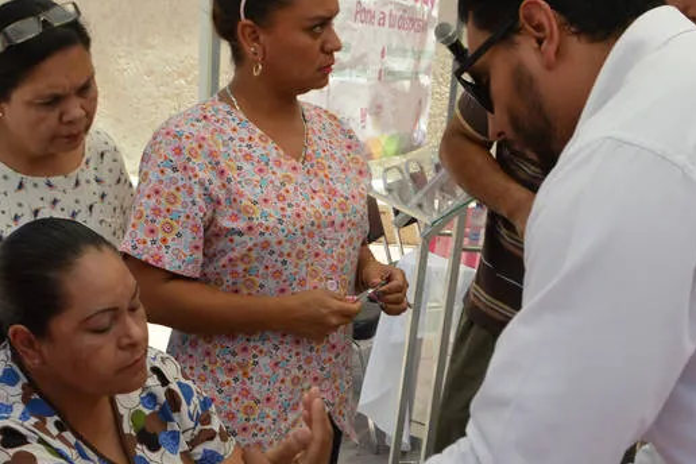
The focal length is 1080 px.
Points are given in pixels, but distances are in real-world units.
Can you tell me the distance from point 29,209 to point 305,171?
1.97 ft

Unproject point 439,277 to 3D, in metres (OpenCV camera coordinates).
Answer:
(0.37, 0.18, 4.39)

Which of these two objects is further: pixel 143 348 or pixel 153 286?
pixel 153 286

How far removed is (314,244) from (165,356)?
0.48m

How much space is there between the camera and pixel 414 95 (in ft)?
11.8

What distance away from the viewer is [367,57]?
3.06 metres

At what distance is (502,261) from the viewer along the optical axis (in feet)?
8.13

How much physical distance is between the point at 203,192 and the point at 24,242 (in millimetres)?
490

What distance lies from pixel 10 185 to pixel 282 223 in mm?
600

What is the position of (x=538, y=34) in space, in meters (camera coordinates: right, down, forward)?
(0.22, -0.23, 1.31)

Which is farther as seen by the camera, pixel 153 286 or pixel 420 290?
pixel 420 290

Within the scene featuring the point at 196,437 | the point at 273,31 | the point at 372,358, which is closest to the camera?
the point at 196,437

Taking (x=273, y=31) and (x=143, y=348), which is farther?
(x=273, y=31)

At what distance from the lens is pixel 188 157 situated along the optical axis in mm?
2209

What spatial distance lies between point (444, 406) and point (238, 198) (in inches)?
32.2

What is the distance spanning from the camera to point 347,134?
264 centimetres

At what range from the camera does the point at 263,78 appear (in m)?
2.38

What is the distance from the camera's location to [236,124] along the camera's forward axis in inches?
91.4

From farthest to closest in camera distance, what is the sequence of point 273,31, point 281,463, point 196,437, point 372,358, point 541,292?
point 372,358 → point 273,31 → point 196,437 → point 281,463 → point 541,292

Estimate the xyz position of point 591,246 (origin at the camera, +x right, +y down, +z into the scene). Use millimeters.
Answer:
(230, 14, 1039)

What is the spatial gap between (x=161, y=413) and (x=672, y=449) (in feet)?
3.26

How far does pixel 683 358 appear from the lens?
1.05m

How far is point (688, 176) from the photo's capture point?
1.04 metres
